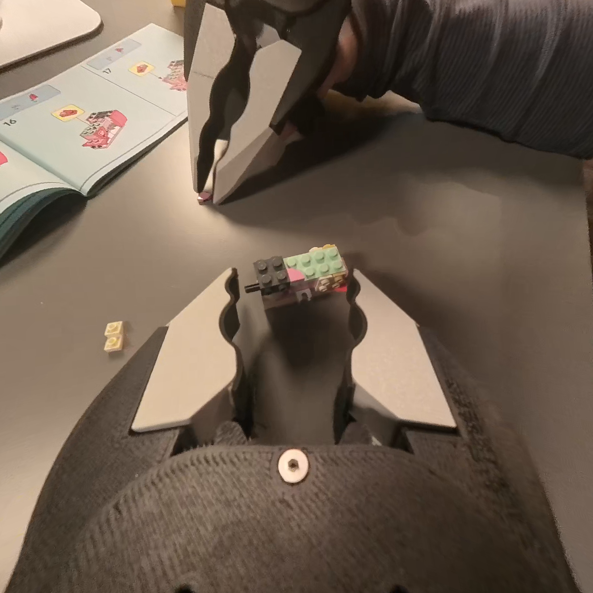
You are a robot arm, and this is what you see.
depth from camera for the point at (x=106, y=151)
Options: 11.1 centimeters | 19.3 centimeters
19.3 centimeters
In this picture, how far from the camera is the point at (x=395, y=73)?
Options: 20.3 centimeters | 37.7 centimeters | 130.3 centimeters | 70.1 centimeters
20.3 centimeters
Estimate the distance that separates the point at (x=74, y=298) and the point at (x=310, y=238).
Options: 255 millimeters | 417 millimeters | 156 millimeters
156 millimeters
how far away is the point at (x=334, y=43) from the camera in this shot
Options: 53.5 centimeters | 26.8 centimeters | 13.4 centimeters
13.4 centimeters
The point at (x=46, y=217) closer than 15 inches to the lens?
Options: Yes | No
Yes
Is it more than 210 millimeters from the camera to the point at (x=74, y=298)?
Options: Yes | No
No
